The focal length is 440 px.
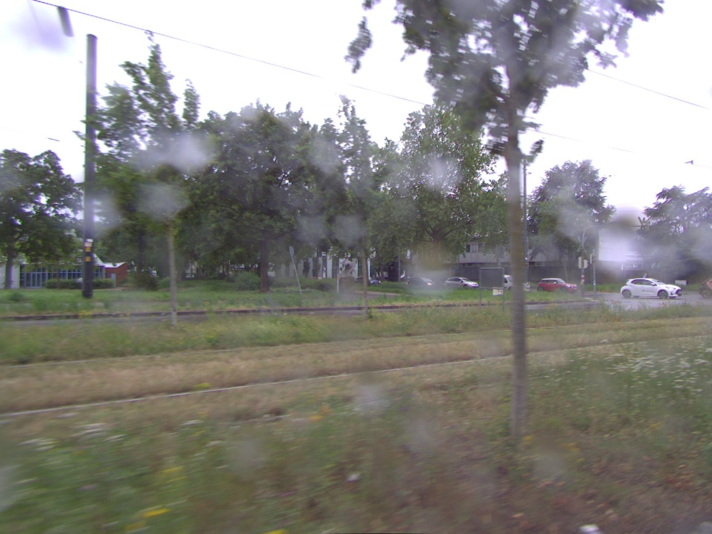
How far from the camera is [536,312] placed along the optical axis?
14.4 m

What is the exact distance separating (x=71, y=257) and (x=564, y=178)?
69.3 metres

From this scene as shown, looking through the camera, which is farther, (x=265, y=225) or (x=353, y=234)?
(x=265, y=225)

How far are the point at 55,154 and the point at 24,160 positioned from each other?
1900mm

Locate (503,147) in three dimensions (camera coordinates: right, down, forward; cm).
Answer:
(112, -87, 325)

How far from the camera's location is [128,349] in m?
8.47

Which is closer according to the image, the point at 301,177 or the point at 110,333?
the point at 110,333

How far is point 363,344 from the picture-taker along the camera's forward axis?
9003 millimetres

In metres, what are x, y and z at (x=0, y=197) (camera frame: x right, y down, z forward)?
(-23.06, -4.34, 30.05)

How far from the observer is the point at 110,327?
30.4 ft

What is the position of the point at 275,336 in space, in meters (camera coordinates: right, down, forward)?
(-1.79, 1.48, 9.88)

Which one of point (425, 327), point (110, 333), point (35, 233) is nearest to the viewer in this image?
point (110, 333)

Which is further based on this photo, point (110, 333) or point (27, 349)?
point (110, 333)

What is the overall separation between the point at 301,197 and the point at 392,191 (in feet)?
68.9

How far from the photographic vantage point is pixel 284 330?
10.3 meters

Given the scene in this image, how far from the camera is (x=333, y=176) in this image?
40.9ft

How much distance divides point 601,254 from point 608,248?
2356mm

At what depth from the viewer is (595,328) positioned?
10738 millimetres

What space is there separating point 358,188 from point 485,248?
61.9m

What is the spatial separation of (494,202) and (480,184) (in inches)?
91.6

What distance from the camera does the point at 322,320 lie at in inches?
450

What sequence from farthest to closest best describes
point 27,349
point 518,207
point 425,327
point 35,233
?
point 518,207 > point 35,233 > point 425,327 > point 27,349

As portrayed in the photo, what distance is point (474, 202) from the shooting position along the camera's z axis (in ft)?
142
